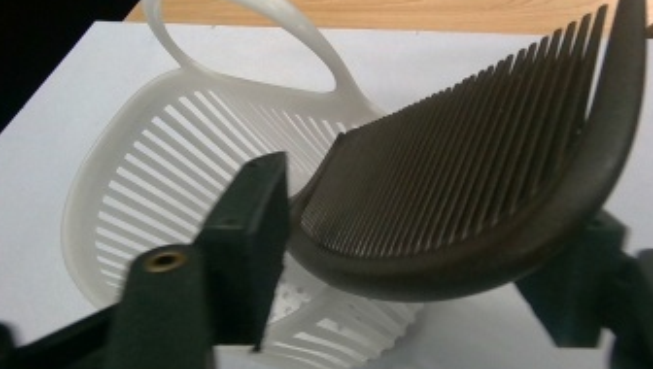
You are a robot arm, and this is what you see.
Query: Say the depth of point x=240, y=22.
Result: The camera is 39.5 cm from point x=240, y=22.
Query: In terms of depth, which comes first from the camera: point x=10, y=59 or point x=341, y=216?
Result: The nearer one is point x=341, y=216.
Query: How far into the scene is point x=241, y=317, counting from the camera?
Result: It's roughly 7.5 cm from the lens.
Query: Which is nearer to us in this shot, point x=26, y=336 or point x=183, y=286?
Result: Point x=183, y=286, it seems.
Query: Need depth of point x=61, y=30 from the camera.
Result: The camera is 100.2 cm from point x=61, y=30.
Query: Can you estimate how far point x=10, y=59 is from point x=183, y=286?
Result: Straight line: 113.3 cm.
